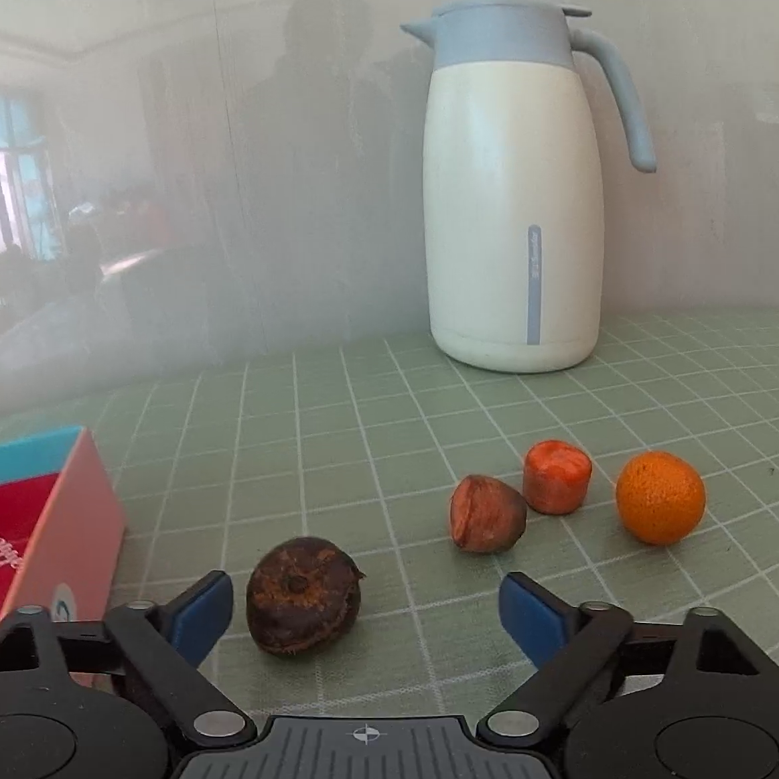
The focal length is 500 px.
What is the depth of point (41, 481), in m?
0.210
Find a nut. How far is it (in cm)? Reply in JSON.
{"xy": [485, 514], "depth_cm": 18.1}
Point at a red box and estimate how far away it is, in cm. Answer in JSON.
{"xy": [73, 526], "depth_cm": 16.8}
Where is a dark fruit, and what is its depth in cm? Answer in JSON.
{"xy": [302, 596], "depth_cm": 15.9}
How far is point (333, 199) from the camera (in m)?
0.370
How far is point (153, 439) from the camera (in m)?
0.303
